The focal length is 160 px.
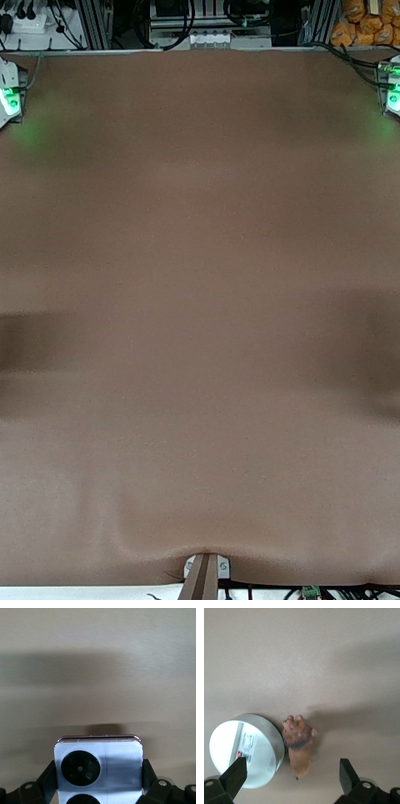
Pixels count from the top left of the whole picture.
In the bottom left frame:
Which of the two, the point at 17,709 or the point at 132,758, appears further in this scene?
the point at 17,709

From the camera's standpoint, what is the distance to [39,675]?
0.154 metres

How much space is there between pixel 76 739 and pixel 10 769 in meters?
0.104

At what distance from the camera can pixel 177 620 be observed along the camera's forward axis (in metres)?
0.136

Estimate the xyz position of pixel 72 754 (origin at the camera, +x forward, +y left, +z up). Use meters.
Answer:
(0.126, 0.020, -0.038)

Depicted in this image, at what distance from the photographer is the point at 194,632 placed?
0.453ft

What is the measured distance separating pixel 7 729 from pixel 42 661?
0.262ft

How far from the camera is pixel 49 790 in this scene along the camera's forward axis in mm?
127

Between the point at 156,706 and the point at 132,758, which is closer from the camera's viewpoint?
the point at 132,758

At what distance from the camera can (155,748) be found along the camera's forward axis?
0.559 ft

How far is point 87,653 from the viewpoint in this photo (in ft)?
0.483

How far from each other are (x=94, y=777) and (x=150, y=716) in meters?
0.081

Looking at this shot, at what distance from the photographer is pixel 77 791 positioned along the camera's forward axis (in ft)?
0.435

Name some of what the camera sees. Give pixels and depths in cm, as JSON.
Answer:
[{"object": "pale lavender phone", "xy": [98, 765], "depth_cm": 12.6}]

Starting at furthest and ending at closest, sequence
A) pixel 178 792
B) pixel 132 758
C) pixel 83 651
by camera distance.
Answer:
pixel 83 651 → pixel 132 758 → pixel 178 792

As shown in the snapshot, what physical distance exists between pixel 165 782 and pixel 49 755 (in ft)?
0.404

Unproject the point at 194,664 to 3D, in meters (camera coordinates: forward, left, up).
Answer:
(0.145, -0.094, 0.040)

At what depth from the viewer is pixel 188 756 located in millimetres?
172
